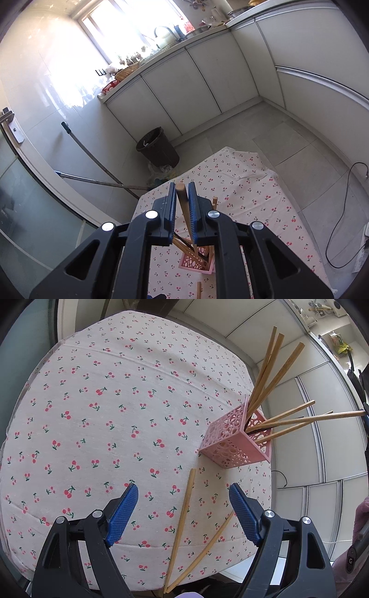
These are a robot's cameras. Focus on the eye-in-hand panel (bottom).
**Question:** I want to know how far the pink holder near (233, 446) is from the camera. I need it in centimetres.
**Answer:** Around 19.9 cm

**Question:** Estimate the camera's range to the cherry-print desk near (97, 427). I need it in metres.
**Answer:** Around 0.171 m

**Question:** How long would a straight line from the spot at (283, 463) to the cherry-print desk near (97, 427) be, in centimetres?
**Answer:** Around 91.0 cm

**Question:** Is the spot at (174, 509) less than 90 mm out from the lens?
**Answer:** No

